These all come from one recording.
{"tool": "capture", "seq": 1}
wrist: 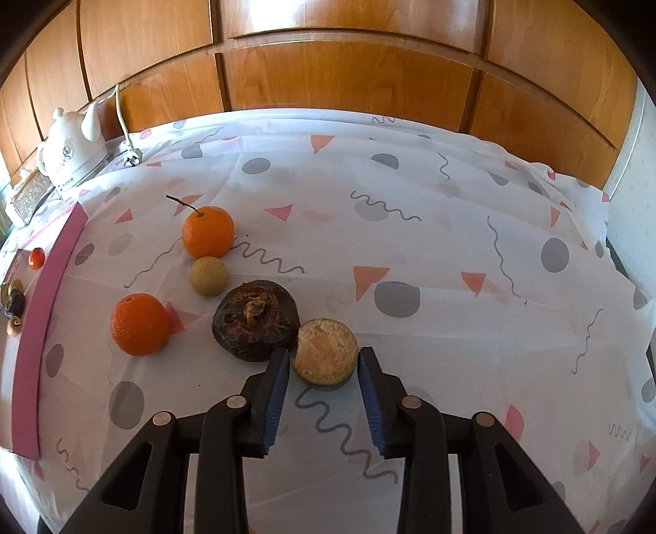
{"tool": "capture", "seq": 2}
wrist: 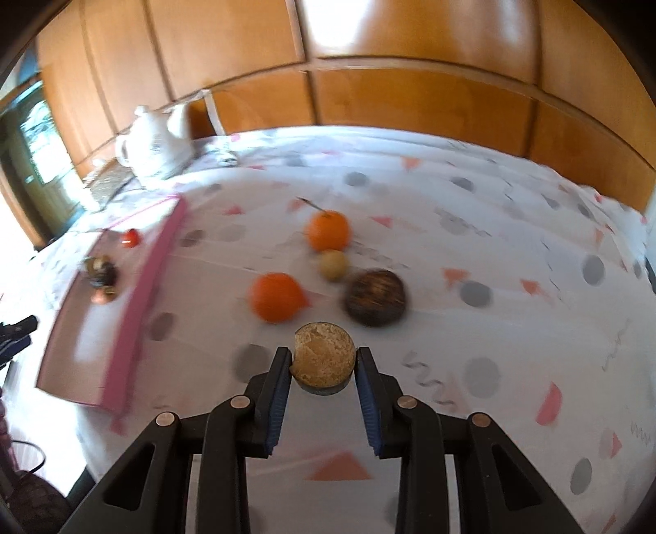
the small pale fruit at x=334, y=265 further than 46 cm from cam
no
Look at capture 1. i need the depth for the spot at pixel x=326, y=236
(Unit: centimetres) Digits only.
18.7
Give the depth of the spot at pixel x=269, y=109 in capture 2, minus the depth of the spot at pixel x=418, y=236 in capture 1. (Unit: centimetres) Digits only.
20.6
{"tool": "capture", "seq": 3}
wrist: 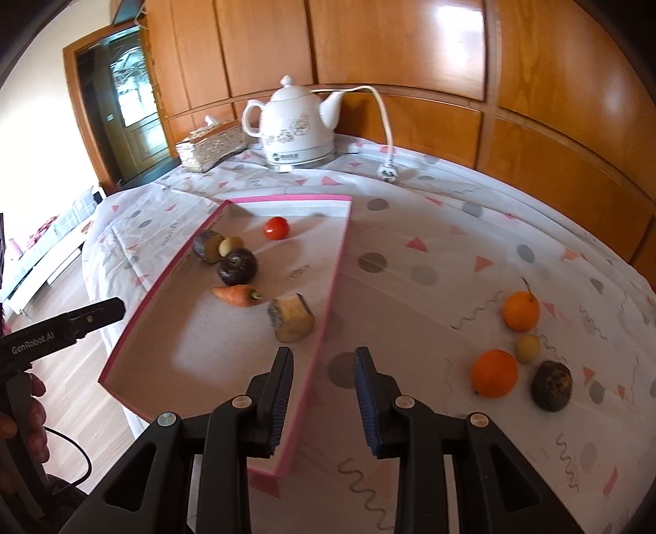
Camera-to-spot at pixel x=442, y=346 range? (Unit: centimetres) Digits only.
18.8
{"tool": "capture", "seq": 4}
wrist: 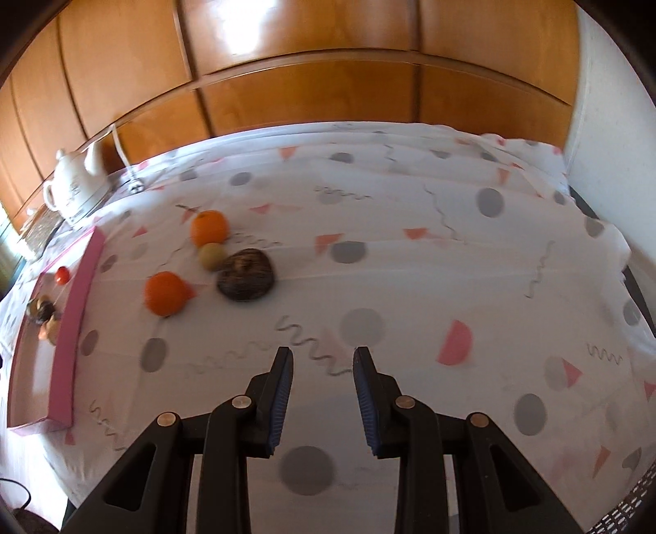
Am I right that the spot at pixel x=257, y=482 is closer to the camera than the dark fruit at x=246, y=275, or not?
yes
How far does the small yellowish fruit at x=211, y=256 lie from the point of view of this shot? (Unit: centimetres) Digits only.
20.4
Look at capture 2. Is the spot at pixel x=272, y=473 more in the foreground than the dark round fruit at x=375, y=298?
yes
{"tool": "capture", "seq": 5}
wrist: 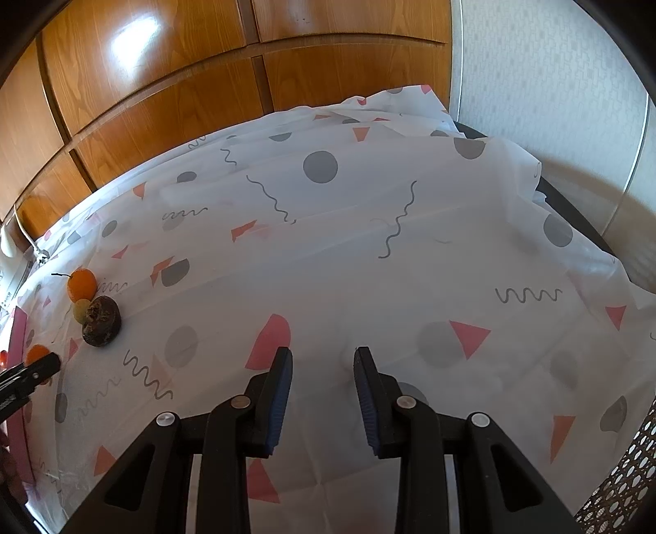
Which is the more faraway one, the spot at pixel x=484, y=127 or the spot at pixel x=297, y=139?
spot at pixel x=484, y=127
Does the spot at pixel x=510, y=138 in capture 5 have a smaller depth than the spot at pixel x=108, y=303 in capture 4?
no
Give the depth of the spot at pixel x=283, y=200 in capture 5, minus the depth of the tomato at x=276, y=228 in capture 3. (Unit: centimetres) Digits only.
-5.6
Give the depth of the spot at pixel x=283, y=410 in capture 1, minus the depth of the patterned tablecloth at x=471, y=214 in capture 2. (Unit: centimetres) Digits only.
-12.5
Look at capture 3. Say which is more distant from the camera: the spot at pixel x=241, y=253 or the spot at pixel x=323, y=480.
spot at pixel x=241, y=253
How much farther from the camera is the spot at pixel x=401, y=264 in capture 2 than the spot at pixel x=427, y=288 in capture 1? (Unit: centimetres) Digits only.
5.2
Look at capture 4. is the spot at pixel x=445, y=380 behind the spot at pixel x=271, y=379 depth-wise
yes
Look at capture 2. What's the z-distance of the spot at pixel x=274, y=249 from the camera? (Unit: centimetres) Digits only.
24.0
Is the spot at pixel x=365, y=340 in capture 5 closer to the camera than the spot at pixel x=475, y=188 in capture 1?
yes
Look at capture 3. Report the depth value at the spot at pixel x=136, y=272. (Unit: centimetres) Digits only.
29.1
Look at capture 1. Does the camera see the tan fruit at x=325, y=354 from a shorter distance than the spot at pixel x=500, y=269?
yes
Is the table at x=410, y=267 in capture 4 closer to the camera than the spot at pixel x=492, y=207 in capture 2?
yes
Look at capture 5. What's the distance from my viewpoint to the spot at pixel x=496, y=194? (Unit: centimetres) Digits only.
17.1
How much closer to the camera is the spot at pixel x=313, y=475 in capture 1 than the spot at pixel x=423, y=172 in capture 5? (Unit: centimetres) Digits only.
8.9
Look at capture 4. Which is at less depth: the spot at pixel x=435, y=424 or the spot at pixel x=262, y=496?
spot at pixel x=435, y=424
